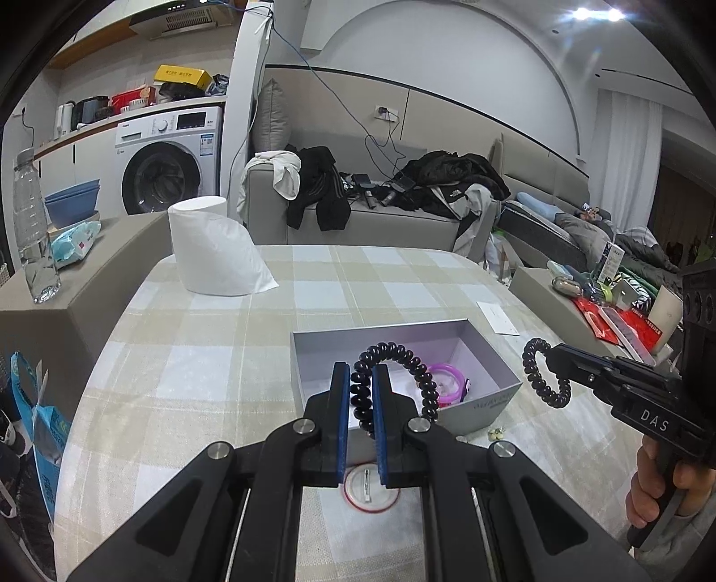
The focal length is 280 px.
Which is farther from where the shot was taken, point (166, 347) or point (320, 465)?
point (166, 347)

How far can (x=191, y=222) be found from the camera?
0.303 metres

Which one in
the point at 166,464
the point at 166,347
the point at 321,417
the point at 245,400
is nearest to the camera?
the point at 321,417

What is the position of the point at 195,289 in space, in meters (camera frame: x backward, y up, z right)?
(-0.347, 0.022, -0.233)

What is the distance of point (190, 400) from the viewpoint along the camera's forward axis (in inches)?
8.25

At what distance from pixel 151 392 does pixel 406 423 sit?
25.1cm

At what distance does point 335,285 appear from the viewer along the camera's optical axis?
16.55 inches

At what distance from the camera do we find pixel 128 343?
24.0cm

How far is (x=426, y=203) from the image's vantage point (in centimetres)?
140.8

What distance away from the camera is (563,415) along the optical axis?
0.806ft

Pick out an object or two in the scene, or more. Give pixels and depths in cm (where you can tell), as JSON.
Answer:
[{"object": "white paper roll", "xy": [210, 250], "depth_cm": 32.6}, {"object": "black coiled hair tie", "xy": [394, 381]}, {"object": "pink-purple bracelet", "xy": [442, 381]}, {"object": "table", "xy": [201, 358], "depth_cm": 25.5}, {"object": "grey box", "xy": [487, 408], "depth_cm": 20.0}]

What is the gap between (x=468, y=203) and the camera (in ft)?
4.364

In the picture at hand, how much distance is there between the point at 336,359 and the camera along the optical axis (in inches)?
9.81

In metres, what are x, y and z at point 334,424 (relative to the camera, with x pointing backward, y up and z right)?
(-0.082, -0.038, -0.007)

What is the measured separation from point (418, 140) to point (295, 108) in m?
0.898

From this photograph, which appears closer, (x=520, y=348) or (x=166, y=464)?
(x=166, y=464)

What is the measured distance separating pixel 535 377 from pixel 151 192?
5.255 ft

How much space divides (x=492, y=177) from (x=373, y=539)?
1748mm
